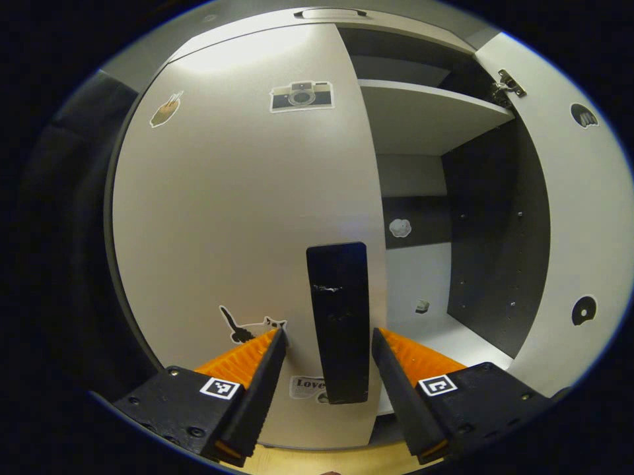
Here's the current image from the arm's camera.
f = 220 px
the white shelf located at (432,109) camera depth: 198 mm
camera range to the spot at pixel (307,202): 134 mm
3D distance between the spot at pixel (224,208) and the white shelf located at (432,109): 279 mm
